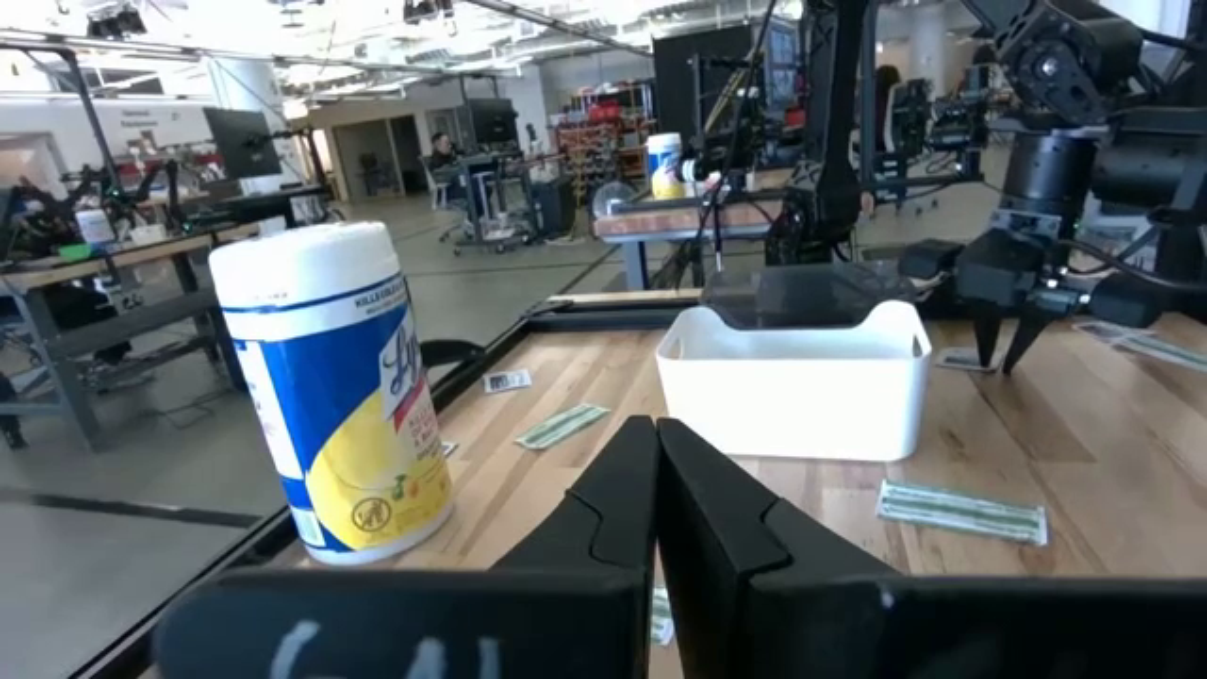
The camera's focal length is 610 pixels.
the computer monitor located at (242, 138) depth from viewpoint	118 inches.
